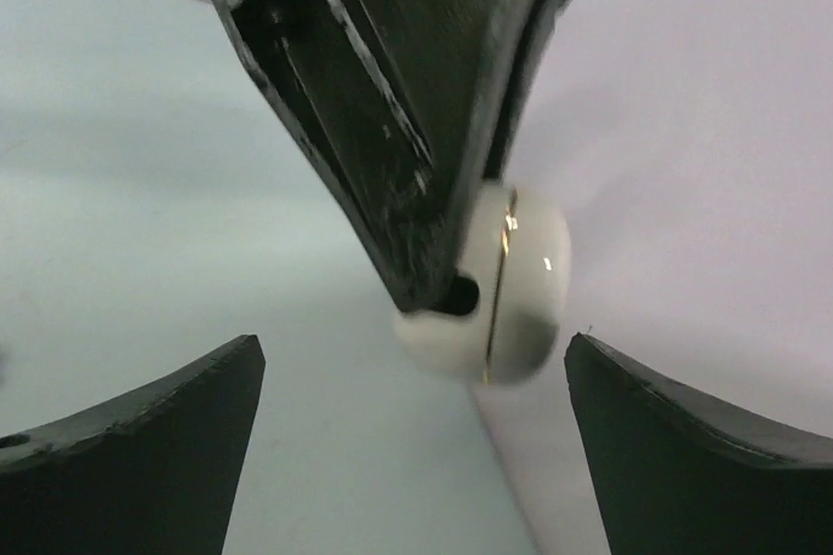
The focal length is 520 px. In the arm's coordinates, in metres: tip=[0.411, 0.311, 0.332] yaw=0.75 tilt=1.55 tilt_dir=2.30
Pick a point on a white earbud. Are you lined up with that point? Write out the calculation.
White earbud: at (481, 339)
Spot straight below the gripper: (414, 346)
Offset right in the picture ≈ 0.001 m
Offset up in the picture ≈ -0.011 m
Picture right, in the arm's axes = (cos(yaw), sin(yaw)) = (cos(0.75), sin(0.75)) = (0.732, 0.682)
Picture up, in the arm's axes = (-sin(yaw), cos(yaw)) = (-0.682, 0.732)
Move = offset right × picture right + offset up × picture up = 0.001 × (0.732, 0.682) + (-0.011) × (-0.682, 0.732) = (0.008, -0.007) m
Goal = tip + move = (0.411, 0.311) + (0.008, -0.007) = (0.419, 0.304) m
Length of the move = √(0.008² + (-0.007)²) = 0.011 m
Lined up (within 0.02 m)? 0.011 < 0.02, so yes
